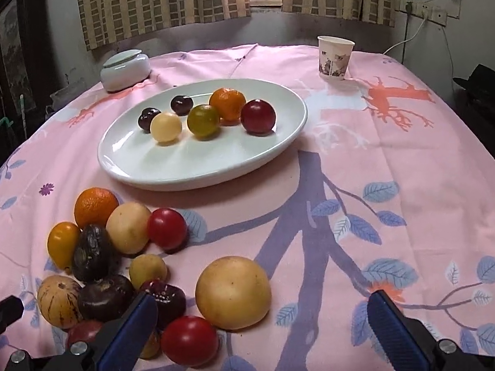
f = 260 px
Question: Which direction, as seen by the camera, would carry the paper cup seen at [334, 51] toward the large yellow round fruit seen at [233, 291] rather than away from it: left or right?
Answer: left

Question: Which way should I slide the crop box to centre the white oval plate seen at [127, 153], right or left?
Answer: left

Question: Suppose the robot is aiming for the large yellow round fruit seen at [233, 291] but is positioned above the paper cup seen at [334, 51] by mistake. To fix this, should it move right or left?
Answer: left

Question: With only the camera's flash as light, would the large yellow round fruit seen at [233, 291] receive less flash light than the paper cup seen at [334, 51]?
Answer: no

